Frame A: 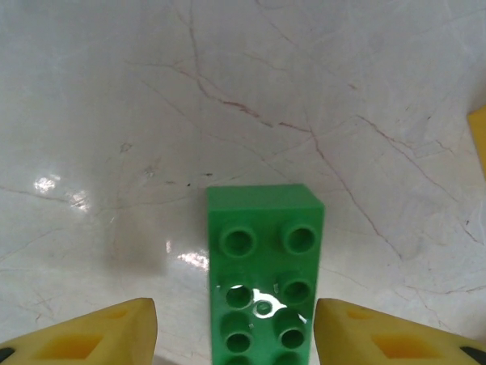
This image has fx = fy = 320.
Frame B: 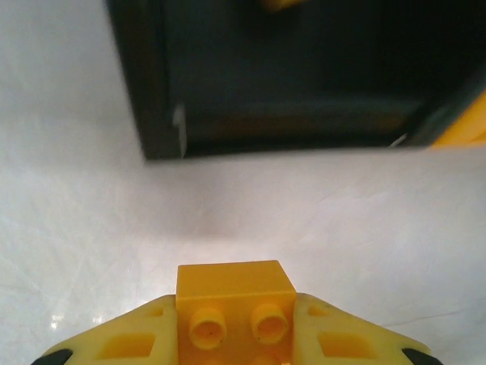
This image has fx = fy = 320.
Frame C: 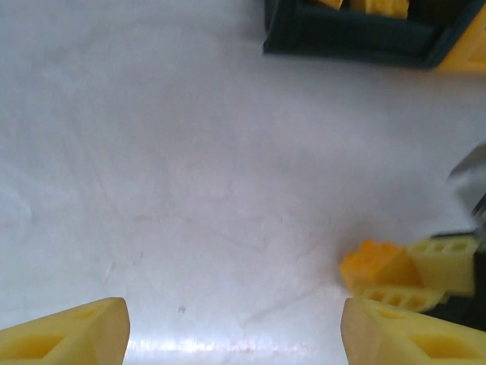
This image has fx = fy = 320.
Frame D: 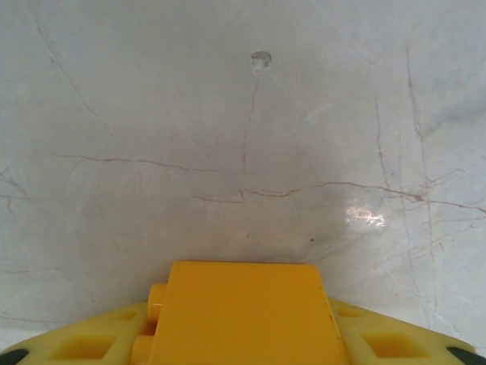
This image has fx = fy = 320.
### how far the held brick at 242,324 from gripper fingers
around 0.028m

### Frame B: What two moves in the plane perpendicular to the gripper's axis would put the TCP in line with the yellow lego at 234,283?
0.001m to the left and 0.013m up

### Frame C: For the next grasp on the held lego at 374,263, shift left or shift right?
right

